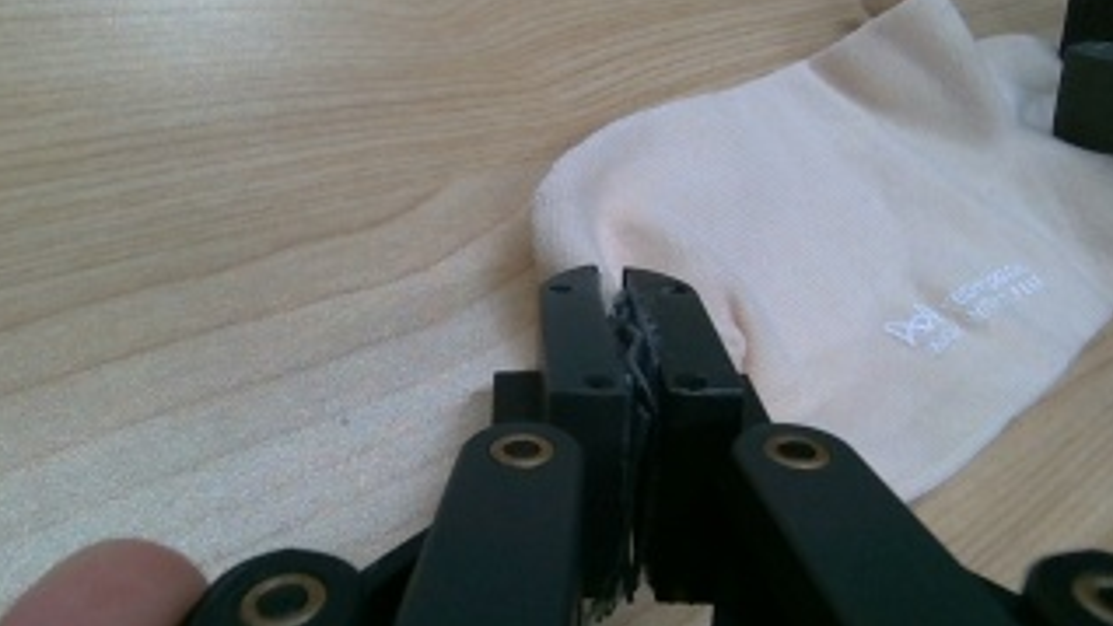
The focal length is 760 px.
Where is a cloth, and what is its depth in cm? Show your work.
Location: (915, 246)
Opposite edges: (753, 81), (1023, 408)
Span in the image = √((1023 - 753)² + (408 - 81)²) = 424 px
Real span ≈ 8.2 cm
Depth = focal length · real span / span in the image = 760 · 8.2 / 424 = 14.7 cm
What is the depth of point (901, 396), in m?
0.124
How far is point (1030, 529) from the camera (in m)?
0.131
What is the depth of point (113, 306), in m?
0.100
